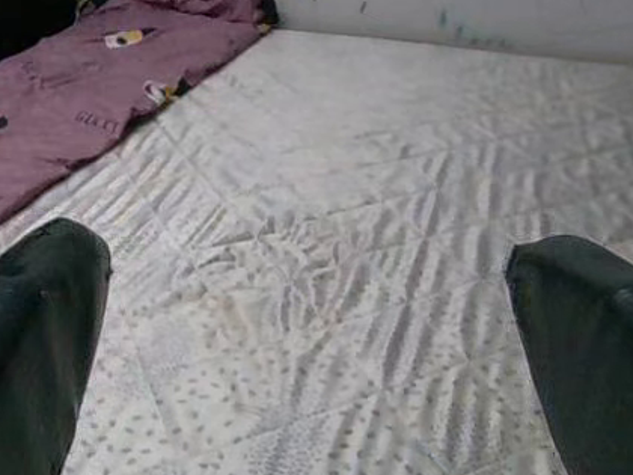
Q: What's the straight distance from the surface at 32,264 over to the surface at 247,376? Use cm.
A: It comes to 51.8 cm.
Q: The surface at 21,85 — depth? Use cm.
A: It's roughly 110.8 cm from the lens.
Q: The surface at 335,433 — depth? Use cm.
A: 52.9 cm.
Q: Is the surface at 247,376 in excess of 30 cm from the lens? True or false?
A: True.
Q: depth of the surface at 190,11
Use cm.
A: Approximately 143.2 cm.
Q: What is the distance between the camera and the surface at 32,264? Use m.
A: Estimated at 0.077 m.
